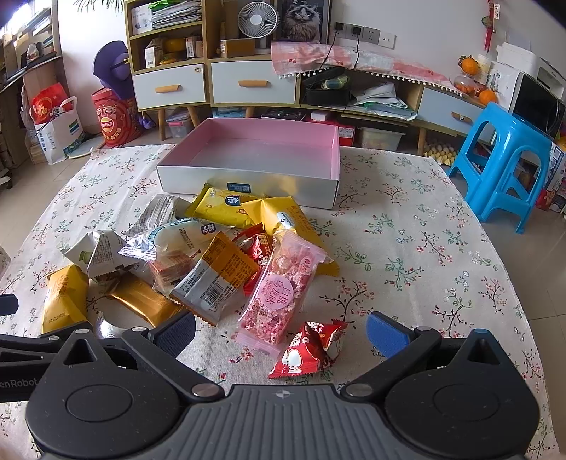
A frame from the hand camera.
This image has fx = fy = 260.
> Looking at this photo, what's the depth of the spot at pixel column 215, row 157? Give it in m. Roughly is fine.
0.43
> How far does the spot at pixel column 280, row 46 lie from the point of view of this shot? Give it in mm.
859
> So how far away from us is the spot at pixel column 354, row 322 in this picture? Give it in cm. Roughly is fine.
23
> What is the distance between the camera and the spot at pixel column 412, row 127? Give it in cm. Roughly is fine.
106
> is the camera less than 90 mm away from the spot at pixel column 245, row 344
no
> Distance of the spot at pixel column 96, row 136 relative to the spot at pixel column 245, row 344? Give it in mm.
1820
